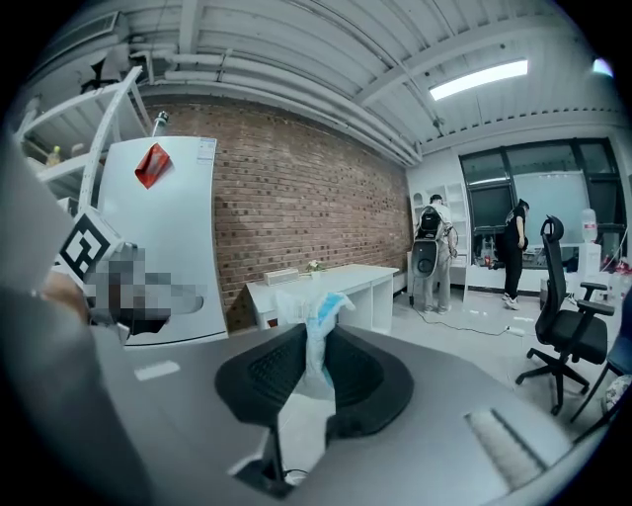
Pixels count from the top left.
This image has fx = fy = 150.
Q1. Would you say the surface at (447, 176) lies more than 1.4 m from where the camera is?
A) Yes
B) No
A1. A)

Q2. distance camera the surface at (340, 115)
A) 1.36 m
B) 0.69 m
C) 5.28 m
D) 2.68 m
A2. A)

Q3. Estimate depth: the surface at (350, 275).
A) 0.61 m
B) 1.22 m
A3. B)

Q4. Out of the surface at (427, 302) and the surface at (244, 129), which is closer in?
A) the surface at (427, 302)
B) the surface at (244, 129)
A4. B)

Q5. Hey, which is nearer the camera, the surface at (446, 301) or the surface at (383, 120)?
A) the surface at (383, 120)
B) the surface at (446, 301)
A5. B)

